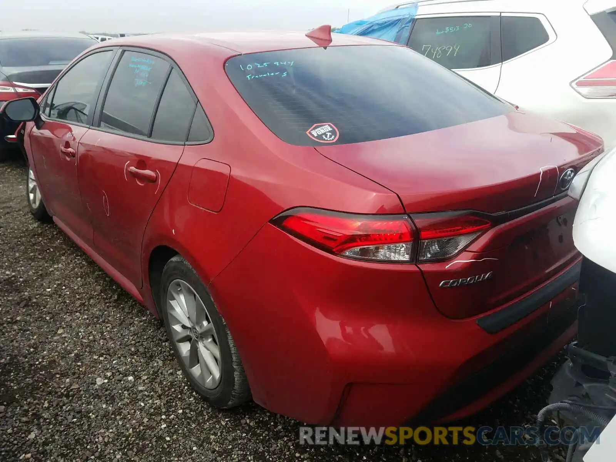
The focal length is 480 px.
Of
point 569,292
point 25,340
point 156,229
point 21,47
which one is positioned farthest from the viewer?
point 21,47

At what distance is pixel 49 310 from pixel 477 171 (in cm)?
271

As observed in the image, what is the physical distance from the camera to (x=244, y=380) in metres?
1.90

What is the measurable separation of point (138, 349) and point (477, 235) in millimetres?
1973

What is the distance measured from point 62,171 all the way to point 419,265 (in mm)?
2586

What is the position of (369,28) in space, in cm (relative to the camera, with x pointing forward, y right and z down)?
(602, 78, -255)

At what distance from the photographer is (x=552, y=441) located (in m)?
1.93

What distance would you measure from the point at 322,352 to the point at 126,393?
130cm

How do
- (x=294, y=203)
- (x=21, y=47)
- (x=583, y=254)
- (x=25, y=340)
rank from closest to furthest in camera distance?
(x=583, y=254)
(x=294, y=203)
(x=25, y=340)
(x=21, y=47)

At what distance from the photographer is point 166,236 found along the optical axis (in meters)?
1.99

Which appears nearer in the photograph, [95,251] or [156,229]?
[156,229]

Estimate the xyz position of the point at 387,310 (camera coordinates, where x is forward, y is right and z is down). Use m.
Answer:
(1.40, 0.23, 0.23)

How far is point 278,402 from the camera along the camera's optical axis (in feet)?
5.61

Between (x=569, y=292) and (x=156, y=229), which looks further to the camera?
(x=156, y=229)

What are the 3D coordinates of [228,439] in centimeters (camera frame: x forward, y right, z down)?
(201, -34, 88)

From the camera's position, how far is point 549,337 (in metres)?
1.75

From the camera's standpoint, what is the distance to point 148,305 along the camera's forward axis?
96.4 inches

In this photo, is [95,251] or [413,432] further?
[95,251]

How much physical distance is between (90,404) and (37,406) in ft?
0.77

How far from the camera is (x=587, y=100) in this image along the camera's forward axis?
11.5 feet

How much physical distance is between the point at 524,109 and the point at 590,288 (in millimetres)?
1188

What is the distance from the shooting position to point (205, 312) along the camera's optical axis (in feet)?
6.49

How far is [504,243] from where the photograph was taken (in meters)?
1.45
